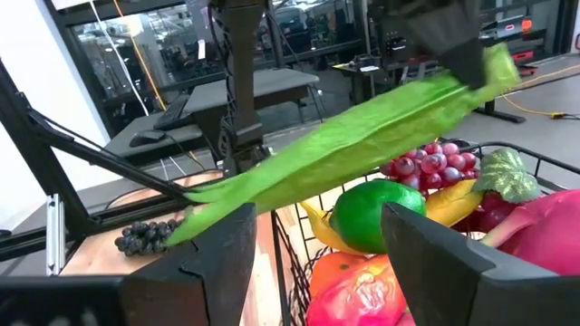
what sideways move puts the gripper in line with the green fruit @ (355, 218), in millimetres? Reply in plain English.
In the left-right direction, the green fruit @ (355, 218) is displaced from the claw by 40 mm right.
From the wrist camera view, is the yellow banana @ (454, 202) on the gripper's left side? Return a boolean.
False
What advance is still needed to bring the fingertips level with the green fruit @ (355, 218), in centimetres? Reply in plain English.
Ignoring sideways offset, the green fruit @ (355, 218) is ahead of the fingertips along the gripper's pointing direction by 11.7 cm.
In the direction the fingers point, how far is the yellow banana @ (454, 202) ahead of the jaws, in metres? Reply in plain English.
The approach-axis offset between the TCP and the yellow banana @ (454, 202) is 0.150 m.
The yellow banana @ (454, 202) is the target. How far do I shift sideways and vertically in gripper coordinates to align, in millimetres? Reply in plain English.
The sideways and vertical offset from the gripper's axis to the yellow banana @ (454, 202) is 140 mm right and 77 mm down.
